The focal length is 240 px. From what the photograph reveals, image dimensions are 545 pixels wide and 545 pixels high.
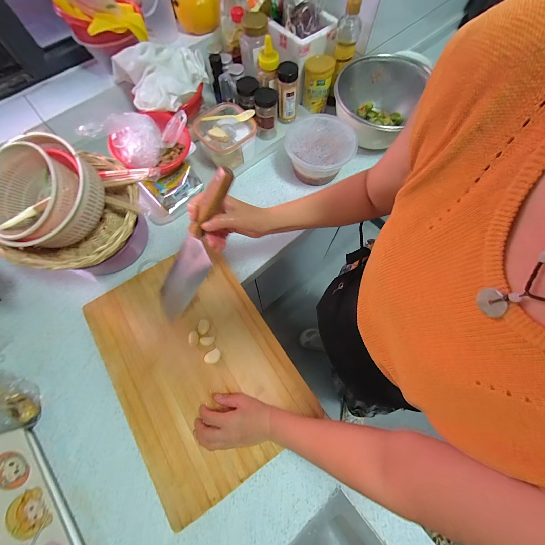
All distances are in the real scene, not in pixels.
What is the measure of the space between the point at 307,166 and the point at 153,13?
0.573m

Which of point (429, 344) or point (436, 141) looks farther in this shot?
point (429, 344)

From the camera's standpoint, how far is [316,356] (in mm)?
1213

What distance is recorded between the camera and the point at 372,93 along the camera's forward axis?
2.218 feet

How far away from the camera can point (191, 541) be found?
41.1 centimetres

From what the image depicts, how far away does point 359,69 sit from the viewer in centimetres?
64.9

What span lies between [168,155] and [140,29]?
28.1 centimetres

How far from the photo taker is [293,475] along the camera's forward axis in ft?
1.442

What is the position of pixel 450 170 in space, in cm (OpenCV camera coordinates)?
(15.0, -8.6, 20.5)

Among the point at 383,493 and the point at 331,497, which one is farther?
the point at 331,497

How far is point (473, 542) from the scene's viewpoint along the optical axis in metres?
0.191

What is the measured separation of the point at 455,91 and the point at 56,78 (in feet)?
2.993

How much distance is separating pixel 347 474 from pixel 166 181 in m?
0.646

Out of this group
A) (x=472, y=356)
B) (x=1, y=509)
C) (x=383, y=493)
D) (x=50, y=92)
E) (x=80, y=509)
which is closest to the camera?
(x=472, y=356)

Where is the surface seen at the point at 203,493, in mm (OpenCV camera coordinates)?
(-117, 375, 413)

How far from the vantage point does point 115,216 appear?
52.7cm

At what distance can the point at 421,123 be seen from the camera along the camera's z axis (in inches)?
8.81

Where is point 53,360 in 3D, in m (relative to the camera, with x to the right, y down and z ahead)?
(-0.457, 0.183, 0.506)

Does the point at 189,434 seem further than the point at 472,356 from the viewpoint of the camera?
Yes

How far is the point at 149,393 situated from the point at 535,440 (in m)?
0.526

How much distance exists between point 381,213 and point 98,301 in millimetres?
604

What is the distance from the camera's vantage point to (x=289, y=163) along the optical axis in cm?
67.0

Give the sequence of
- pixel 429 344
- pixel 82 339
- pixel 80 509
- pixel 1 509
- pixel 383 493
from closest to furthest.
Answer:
pixel 429 344
pixel 383 493
pixel 1 509
pixel 80 509
pixel 82 339
